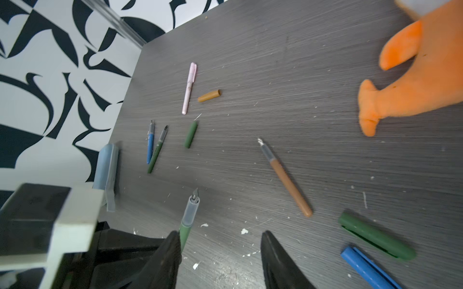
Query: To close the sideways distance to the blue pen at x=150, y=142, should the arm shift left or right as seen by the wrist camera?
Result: Left.
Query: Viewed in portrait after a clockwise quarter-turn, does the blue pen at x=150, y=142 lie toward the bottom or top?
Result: Top.
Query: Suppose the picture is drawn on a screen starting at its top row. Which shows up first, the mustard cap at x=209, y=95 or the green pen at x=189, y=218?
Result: The mustard cap.
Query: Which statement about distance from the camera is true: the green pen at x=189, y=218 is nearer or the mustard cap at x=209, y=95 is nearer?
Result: The green pen is nearer.
